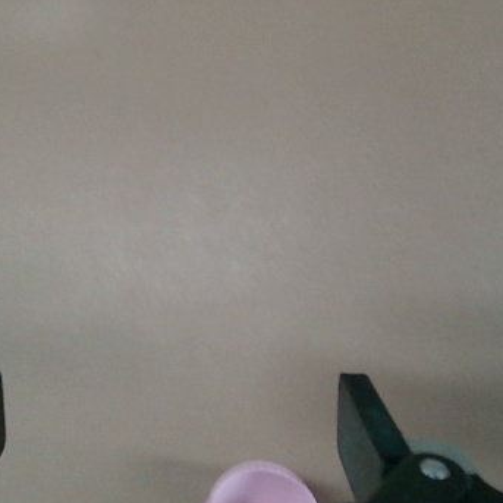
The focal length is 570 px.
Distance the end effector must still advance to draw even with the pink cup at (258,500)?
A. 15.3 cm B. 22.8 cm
A
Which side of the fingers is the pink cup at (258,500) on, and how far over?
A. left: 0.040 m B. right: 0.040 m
B
